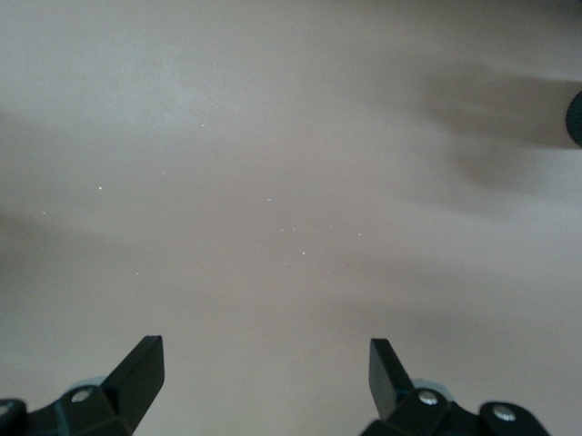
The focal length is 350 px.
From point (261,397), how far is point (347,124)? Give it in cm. 47.3 centimeters
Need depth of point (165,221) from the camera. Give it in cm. 55.4 centimeters
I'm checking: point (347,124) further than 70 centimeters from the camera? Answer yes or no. no
